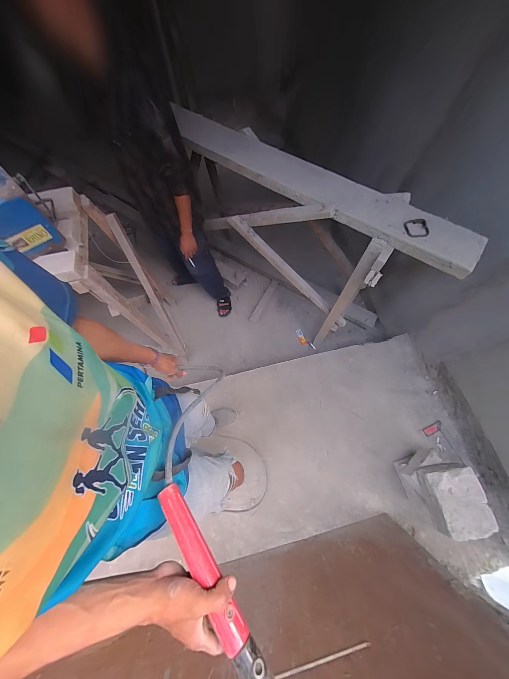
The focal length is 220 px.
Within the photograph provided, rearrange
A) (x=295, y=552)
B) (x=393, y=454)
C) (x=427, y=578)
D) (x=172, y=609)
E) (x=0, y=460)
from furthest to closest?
(x=393, y=454), (x=295, y=552), (x=427, y=578), (x=172, y=609), (x=0, y=460)

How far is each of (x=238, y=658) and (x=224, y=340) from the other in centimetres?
164.2

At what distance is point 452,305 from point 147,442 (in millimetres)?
1640

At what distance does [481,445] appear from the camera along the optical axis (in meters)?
1.21

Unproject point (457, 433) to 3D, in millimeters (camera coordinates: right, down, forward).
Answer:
(1164, 536, 1279)

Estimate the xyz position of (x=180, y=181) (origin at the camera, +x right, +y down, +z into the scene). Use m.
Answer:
(-0.337, -0.717, 1.015)

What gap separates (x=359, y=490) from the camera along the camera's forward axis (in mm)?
1178

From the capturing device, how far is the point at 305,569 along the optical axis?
0.95m

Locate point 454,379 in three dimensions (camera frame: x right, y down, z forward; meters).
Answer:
(1.128, 0.226, 1.261)

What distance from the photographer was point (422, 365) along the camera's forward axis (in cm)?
144.1

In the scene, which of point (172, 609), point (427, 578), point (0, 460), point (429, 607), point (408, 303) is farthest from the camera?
point (408, 303)

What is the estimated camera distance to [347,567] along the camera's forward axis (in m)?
0.90

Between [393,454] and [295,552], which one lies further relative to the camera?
[393,454]

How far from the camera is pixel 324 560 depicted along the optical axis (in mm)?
968

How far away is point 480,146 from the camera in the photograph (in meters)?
1.20

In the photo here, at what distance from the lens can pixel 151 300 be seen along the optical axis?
134.6 centimetres

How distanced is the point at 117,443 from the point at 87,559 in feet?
0.46

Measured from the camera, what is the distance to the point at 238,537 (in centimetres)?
112.9

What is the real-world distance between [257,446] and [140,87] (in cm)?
158.1

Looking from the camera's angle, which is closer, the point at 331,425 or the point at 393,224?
the point at 393,224

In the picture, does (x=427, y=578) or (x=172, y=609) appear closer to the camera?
(x=172, y=609)

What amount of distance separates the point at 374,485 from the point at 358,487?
0.09 metres

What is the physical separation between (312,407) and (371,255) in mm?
900
